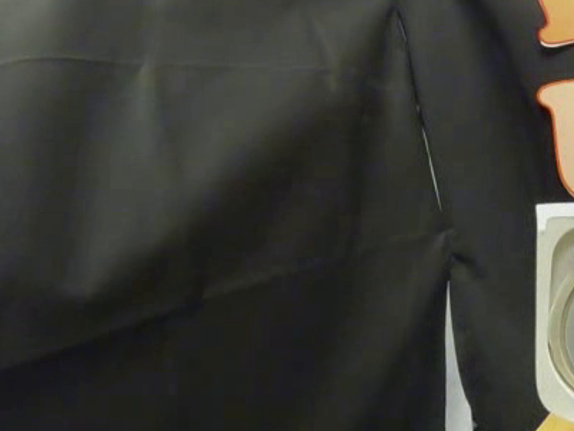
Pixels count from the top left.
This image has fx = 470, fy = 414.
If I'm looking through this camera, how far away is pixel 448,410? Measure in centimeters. Close to 108.5 centimeters.
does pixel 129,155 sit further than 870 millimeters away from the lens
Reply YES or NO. NO
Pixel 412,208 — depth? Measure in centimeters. 100.6 centimeters, roughly.
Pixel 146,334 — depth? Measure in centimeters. I'd say 58.1 centimeters.
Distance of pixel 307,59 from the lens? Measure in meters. Close to 0.848 meters.
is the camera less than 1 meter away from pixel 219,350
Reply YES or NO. YES
